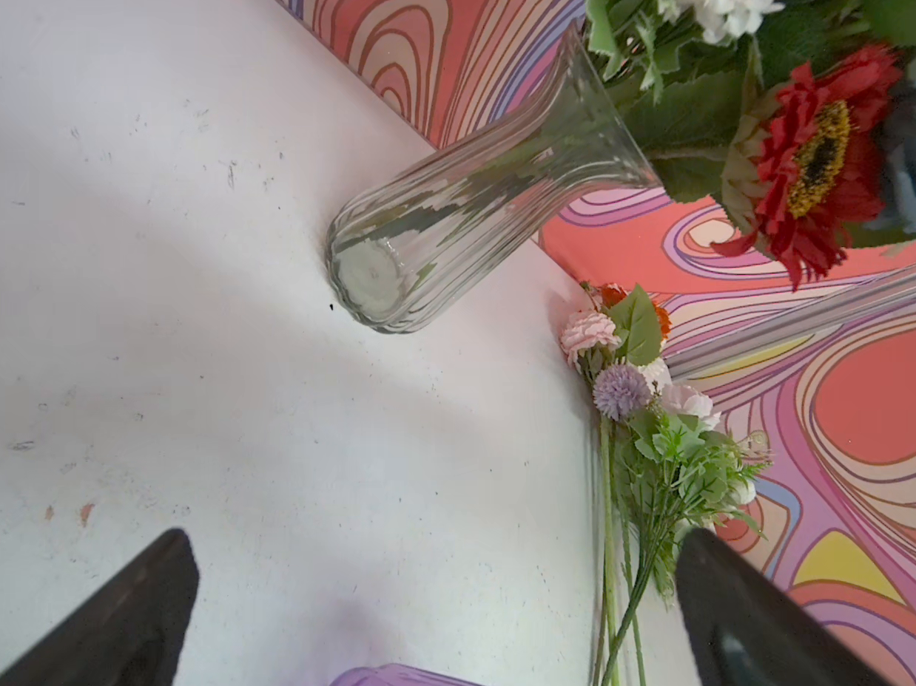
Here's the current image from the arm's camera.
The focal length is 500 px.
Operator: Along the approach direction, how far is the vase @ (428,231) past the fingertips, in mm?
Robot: Approximately 231 millimeters.
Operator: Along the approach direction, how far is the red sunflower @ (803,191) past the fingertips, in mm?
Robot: Approximately 129 millimeters.
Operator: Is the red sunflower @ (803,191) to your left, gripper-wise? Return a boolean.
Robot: False
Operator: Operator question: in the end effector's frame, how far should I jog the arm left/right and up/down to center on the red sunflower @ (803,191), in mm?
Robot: 147 millimeters right, 28 millimeters up.
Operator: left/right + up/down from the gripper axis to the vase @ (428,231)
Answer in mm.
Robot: 3 millimeters left, 29 millimeters down.
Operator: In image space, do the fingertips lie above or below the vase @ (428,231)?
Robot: Below.
